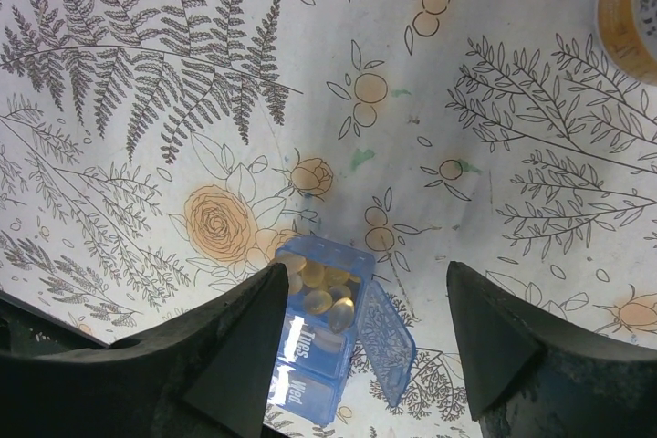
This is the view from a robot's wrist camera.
- Quick one: fingertip distance to the blue pill box at column 312, row 365? (Unit: mm) No need to be exact. Just the number.
= 53
